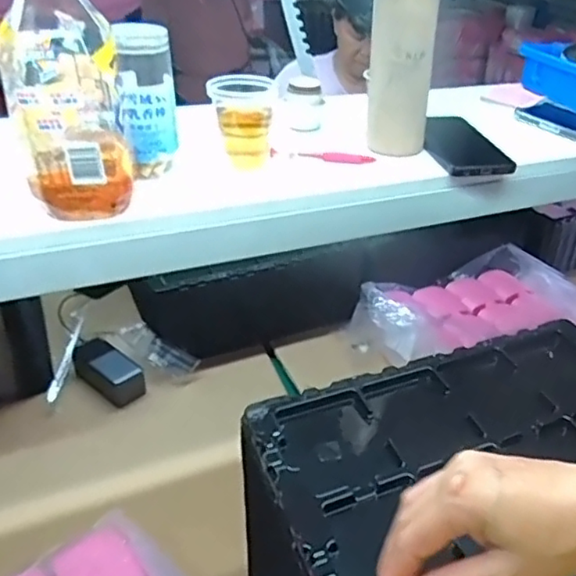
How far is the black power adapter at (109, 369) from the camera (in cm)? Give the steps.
Edges: (78, 345), (141, 397)
Physical size parallel to the image plane ≈ 13.4 cm
Apparent size = √((141 − 78)² + (397 − 345)²) = 82 px
Focal length ≈ 620 px
Depth = focal length × physical size / apparent size = 620 × 13.4 / 82 = 101.3 cm
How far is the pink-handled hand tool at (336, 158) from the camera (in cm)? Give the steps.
Edges: (296, 155), (375, 160)
Physical size parallel to the image plane ≈ 8.5 cm
Apparent size = √((375 − 296)² + (160 − 155)²) = 79 px
Depth = focal length × physical size / apparent size = 620 × 8.5 / 79 = 66.7 cm
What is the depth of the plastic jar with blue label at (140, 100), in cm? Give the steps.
Edges: (139, 22), (154, 177)
Physical size parallel to the image plane ≈ 14.6 cm
Apparent size = √((154 − 139)² + (177 − 22)²) = 156 px
Depth = focal length × physical size / apparent size = 620 × 14.6 / 156 = 58.0 cm
